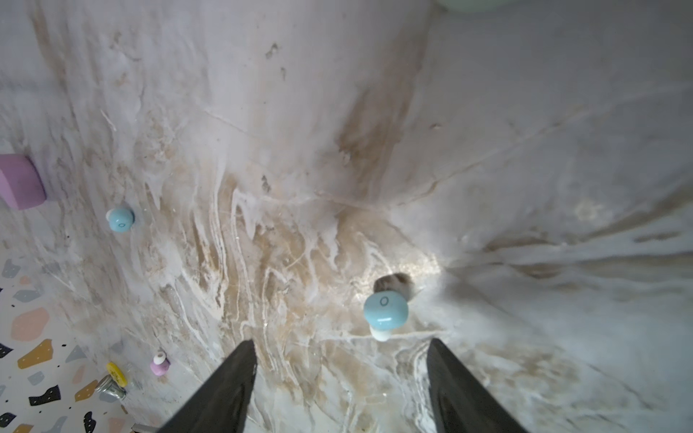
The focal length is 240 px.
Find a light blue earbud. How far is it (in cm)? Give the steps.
Pixel: (386, 309)
Edges: (368, 321), (407, 304)
Span in pixels = √((407 − 368)² + (321 − 304)²) = 43 px
Real span ≈ 2.0 cm
Depth = focal length × real span / span in pixels = 240 × 2.0 / 43 = 11.2 cm
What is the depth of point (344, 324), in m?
0.14
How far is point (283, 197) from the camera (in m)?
0.13
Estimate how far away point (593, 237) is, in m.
0.08
